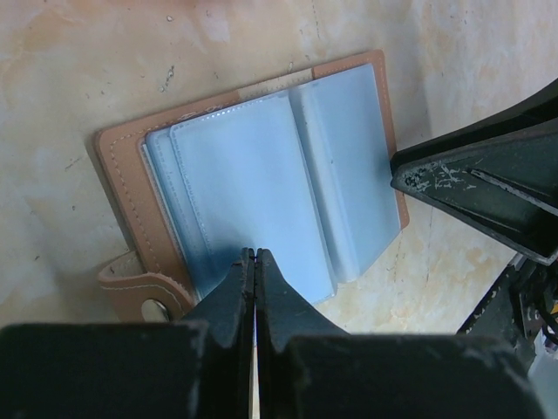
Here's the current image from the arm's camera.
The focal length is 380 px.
3D distance between the spot at pixel (114, 236) and the spot at pixel (13, 178) = 3 cm
the spot at pixel (241, 188) depth value = 15 cm
camera-to-spot at pixel (542, 307) distance = 37 cm
nearer the camera, the spot at pixel (114, 236) or the spot at pixel (226, 289) = the spot at pixel (226, 289)
distance the spot at pixel (241, 188) to the spot at pixel (542, 307) = 36 cm
the spot at pixel (13, 178)/the spot at pixel (226, 196) closer to camera = the spot at pixel (13, 178)
the spot at pixel (2, 270) depth estimate = 10 cm
